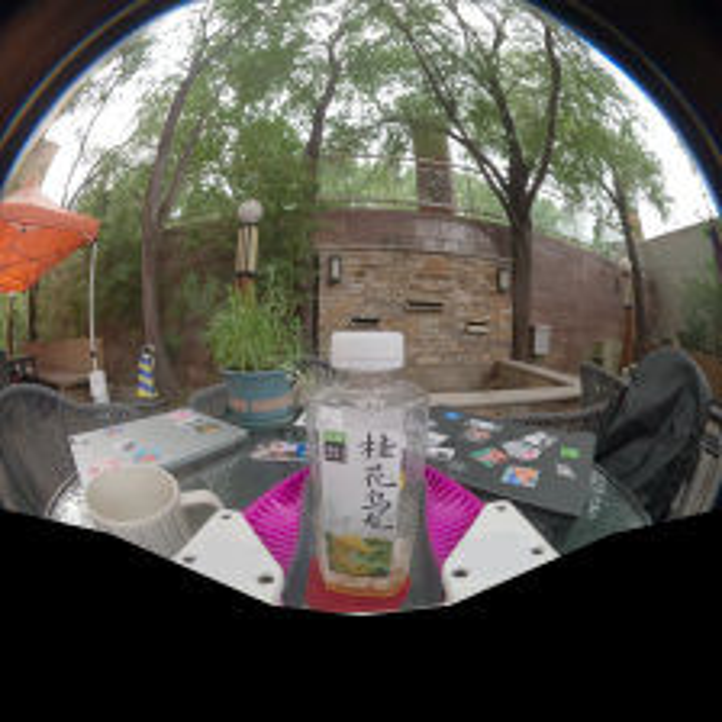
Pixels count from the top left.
1. What's the depth to the brick wall seen at 420,285? [centimetres] Round it.
309cm
2. the depth at the potted plant seen at 253,340? [centimetres] Round it.
47cm
3. What's the distance to the spot at pixel 198,220 from the camera position? [centimetres] Round it.
254cm
4. From the viewpoint of this shot, is the spot at pixel 465,288 under 200cm away? (yes/no)
No
5. Measure how much further back the spot at pixel 259,343 is relative to the spot at pixel 169,539. [centimetres] Round it.
36cm
6. How far into the scene is the spot at pixel 169,533, counting from the camera? [centimetres] Round it.
12cm
7. farther from camera: the spot at pixel 536,481 than the spot at pixel 175,436? (yes/no)
No
